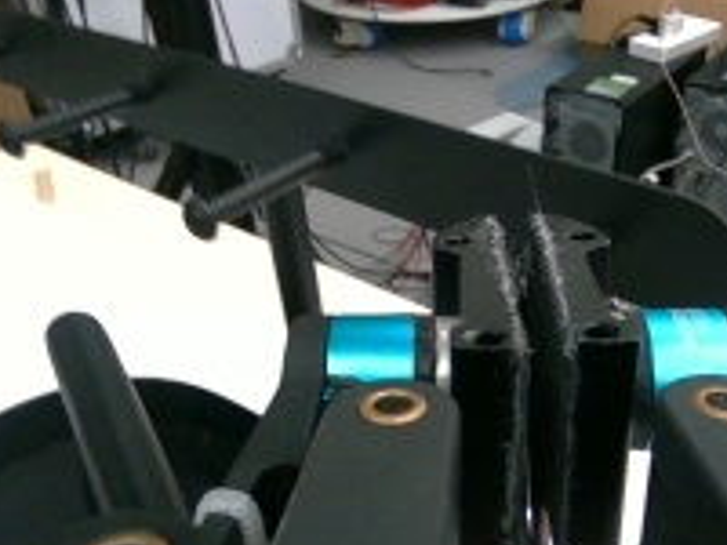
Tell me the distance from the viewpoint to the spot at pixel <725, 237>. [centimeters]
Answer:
13.1 cm.
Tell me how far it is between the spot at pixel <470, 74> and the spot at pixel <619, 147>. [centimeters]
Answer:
115.0 cm.
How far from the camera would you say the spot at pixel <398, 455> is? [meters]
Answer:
0.068 m.
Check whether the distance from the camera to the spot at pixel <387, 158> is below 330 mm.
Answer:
Yes.
